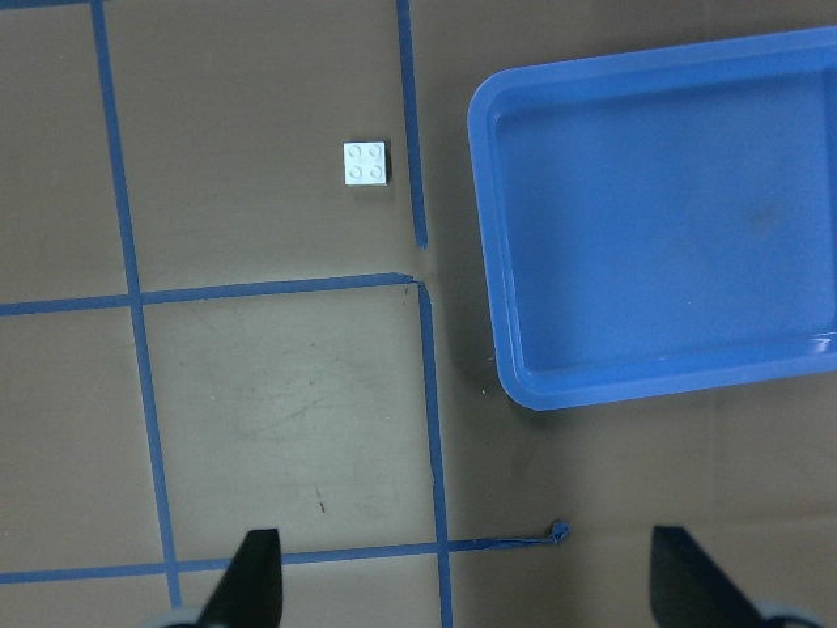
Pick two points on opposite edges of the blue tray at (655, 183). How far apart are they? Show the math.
True span ~ 26.4 cm
Edge pixels: (648, 51), (691, 389)
Apparent span = sqrt((691 - 648)**2 + (389 - 51)**2) = 341 px
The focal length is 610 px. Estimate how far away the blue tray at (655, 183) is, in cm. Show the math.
Distance = focal length * true span / apparent span = 610 * 26.4 / 341 = 47.2 cm
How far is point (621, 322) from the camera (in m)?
0.512
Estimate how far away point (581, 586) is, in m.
0.544
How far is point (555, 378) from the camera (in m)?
0.511
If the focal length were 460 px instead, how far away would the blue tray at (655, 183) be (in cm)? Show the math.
Distance = focal length * true span / apparent span = 460 * 26.4 / 341 = 35.6 cm
